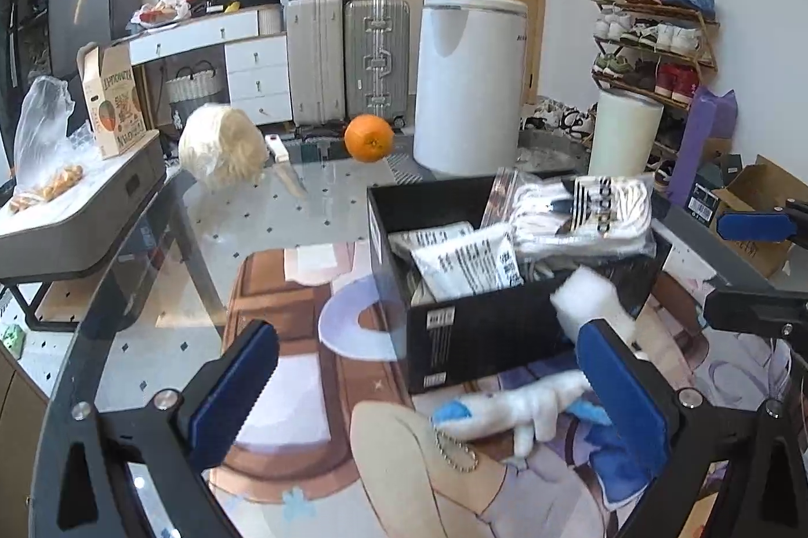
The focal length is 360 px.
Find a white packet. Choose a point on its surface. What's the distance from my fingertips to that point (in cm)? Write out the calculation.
Where the fingertips would meet: at (428, 311), depth ≈ 13.1 cm
White packet: at (474, 263), depth ≈ 21.8 cm
Forward = object depth − fingertip depth = 21.8 − 13.1 = 8.7 cm
Right of the fingertips ≈ 2.8 cm
Down from the fingertips ≈ -0.7 cm
Straight-line distance = √(forward² + right² + down²) = √(8.7² + 2.8² + (-0.7)²) = 9.2 cm
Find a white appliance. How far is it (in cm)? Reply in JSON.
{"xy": [474, 38], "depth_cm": 36.3}
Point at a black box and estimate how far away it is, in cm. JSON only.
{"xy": [464, 339], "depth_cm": 17.0}
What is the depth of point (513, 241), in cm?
23.2
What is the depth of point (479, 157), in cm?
44.3
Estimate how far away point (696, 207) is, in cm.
116.8
